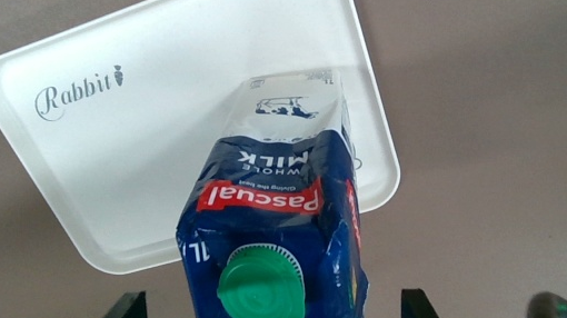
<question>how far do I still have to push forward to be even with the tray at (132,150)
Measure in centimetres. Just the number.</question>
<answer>21.1</answer>
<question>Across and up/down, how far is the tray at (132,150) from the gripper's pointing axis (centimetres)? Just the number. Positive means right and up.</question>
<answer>[-13.3, 2.7]</answer>
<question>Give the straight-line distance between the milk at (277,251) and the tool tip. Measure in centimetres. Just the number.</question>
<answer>1.8</answer>
